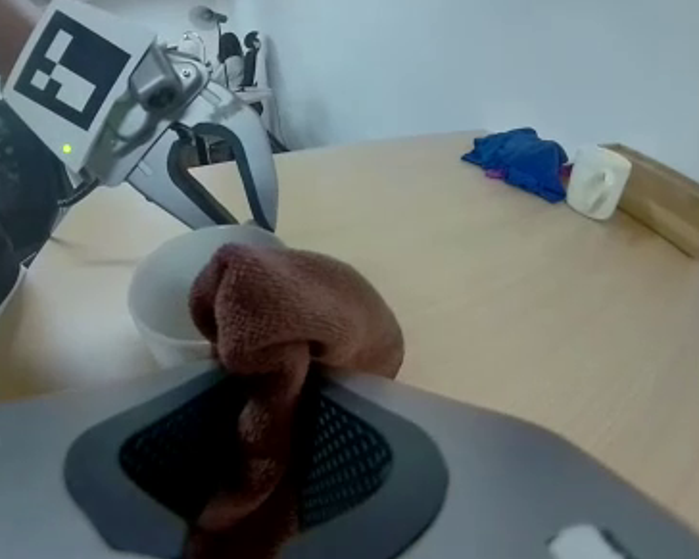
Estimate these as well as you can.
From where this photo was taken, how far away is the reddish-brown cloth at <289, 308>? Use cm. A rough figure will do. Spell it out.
nine centimetres
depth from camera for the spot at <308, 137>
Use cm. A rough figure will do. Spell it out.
two hundred two centimetres
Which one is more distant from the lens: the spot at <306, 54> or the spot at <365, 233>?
the spot at <306, 54>
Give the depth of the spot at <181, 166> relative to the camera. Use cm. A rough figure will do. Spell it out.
seventeen centimetres
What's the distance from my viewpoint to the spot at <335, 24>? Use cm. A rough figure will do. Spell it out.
one hundred twenty centimetres
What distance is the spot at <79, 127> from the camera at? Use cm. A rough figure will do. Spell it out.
ten centimetres
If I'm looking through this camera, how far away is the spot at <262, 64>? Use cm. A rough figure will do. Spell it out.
two hundred forty-one centimetres
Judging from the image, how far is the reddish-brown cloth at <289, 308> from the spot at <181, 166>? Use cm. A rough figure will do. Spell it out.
fifteen centimetres
